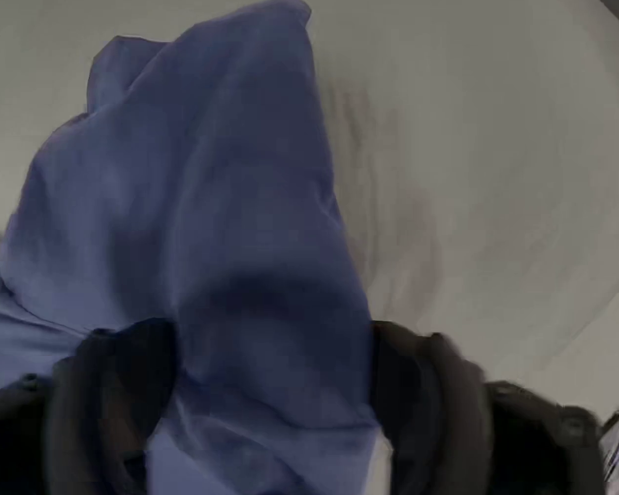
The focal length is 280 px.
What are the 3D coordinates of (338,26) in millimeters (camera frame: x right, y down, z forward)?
(23, -135, 137)

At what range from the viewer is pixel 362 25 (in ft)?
0.451

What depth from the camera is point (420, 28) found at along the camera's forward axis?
14.1 cm

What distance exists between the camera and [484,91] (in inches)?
6.06

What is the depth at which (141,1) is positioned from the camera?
0.381 feet

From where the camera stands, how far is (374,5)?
0.444 feet

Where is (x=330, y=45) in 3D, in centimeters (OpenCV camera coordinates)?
(1.6, -12.1, 13.9)

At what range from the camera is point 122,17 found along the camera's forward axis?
117 millimetres

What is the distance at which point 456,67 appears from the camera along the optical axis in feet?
0.489

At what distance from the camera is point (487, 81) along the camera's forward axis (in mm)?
153

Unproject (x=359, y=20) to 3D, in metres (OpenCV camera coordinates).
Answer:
(0.037, -0.141, 0.137)

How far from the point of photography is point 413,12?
0.139m
